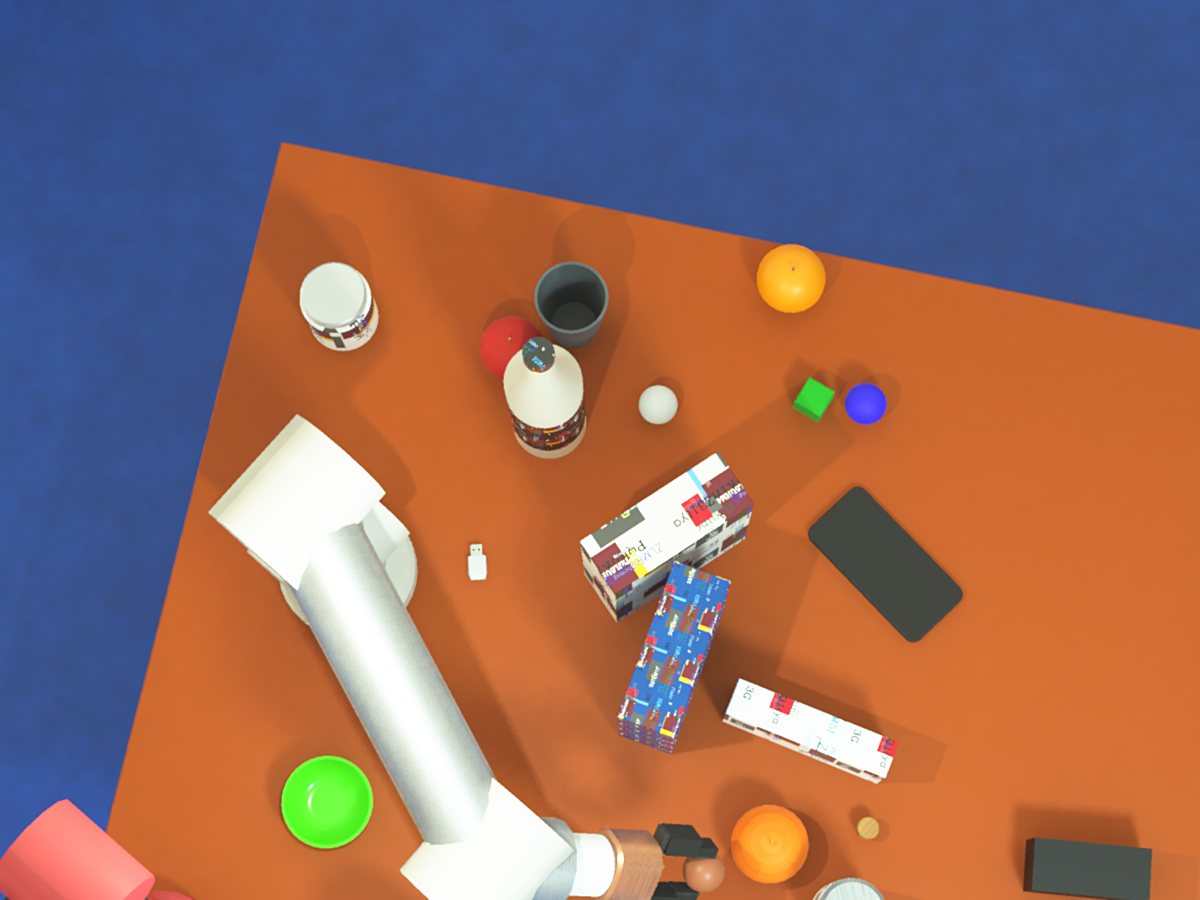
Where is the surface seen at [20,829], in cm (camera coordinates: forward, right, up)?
(326.1, -77.4, -50.7)

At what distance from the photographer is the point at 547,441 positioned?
2.438 metres

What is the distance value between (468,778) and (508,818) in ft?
0.162

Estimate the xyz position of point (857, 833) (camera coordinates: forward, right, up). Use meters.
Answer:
(2.433, 0.257, -0.382)

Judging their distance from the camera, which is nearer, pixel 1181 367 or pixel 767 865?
pixel 767 865

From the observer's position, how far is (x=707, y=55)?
346.9 cm

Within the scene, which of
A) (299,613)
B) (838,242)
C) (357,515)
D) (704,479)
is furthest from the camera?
(838,242)

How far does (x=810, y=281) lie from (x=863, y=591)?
0.321 metres

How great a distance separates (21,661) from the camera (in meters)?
3.307

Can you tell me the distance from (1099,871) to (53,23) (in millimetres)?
1974

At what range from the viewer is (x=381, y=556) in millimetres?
2307

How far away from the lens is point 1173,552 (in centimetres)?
249.4

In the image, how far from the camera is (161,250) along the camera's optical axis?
3422mm

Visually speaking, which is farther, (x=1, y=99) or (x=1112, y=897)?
(x=1, y=99)

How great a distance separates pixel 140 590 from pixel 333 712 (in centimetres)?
92.6

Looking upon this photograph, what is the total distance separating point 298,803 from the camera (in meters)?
2.445

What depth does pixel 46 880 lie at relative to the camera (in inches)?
71.16

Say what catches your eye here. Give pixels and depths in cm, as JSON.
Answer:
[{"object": "block", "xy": [813, 399], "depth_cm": 250.0}, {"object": "cup", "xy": [571, 303], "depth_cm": 255.2}]
